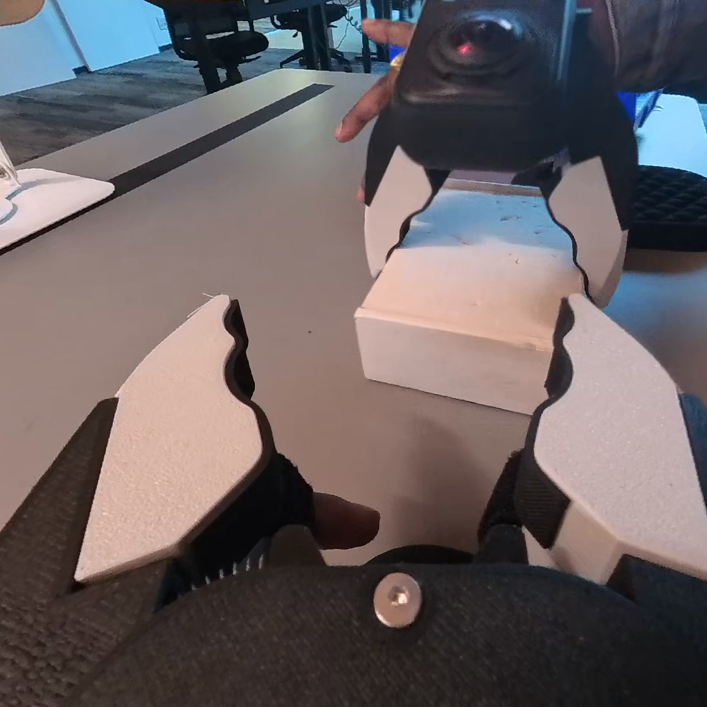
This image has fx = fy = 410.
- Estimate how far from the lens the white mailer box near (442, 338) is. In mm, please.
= 187
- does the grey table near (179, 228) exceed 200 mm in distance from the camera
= Yep
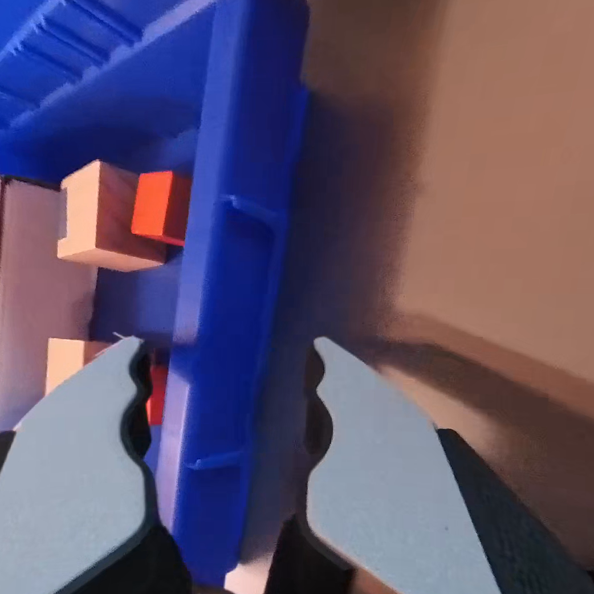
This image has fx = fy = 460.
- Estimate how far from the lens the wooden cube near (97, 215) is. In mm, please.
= 197
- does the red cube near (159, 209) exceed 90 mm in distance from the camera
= Yep
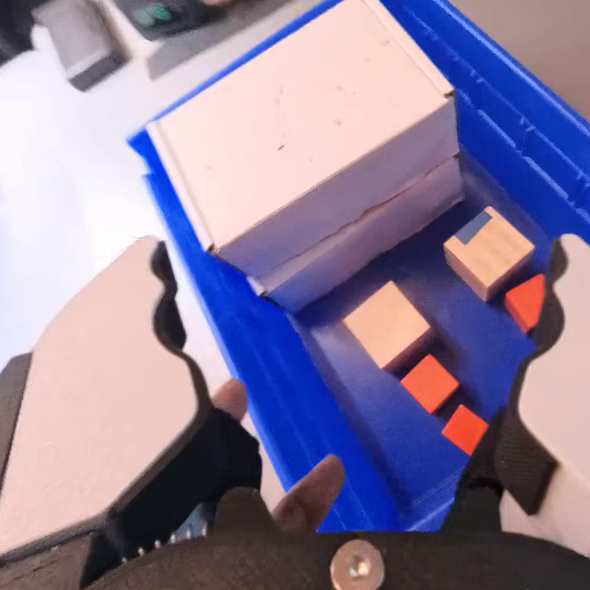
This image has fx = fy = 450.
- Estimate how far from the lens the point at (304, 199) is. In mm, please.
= 239
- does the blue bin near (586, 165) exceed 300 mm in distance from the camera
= Nope
